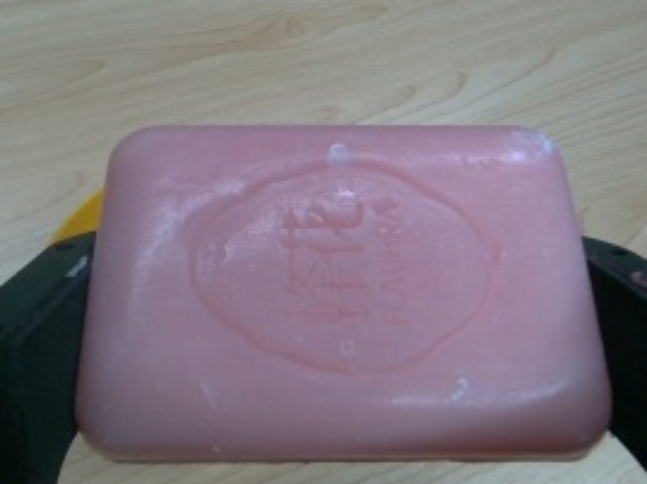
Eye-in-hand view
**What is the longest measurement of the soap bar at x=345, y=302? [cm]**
approx. 7.5 cm

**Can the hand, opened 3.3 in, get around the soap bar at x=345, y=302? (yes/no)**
yes

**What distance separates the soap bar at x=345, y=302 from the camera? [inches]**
approx. 3.0 in

